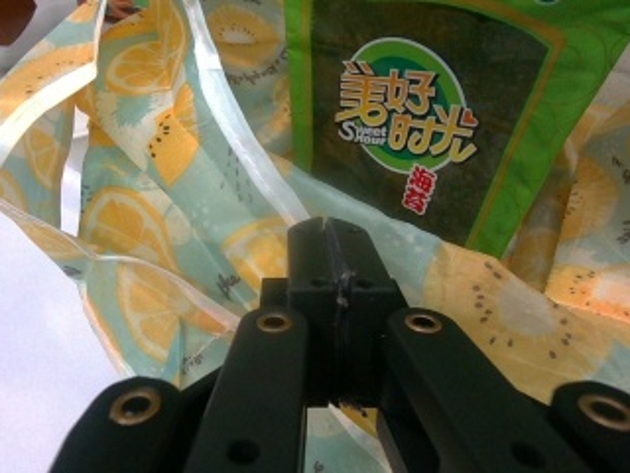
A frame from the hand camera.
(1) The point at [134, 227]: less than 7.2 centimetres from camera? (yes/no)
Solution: no
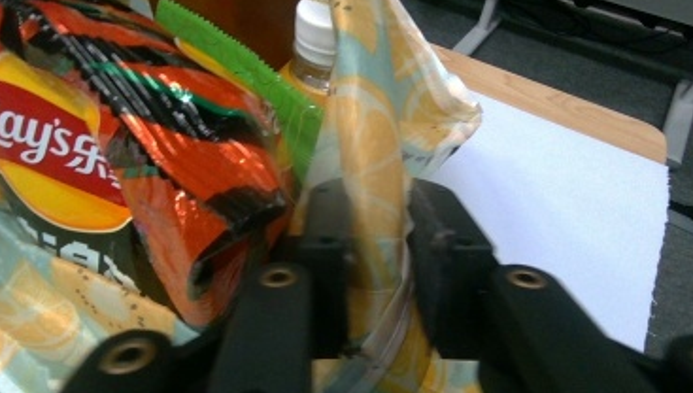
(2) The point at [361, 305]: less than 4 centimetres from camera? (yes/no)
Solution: no
